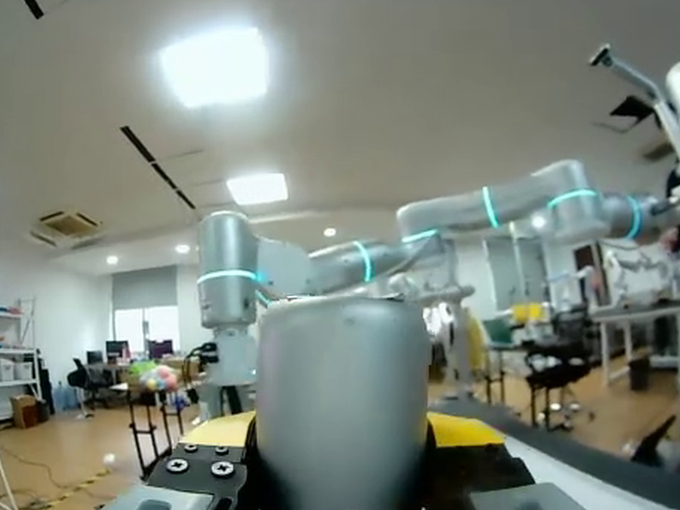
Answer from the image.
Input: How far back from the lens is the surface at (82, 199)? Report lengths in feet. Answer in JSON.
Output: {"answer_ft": 8.5}
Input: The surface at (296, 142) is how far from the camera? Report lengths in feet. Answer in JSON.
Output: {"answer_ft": 8.8}
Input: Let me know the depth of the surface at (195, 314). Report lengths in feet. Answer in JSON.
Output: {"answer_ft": 15.5}
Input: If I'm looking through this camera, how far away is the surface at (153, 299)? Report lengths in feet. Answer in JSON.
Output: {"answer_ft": 15.4}
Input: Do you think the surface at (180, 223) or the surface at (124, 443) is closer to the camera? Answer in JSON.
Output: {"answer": "surface at (124, 443)"}
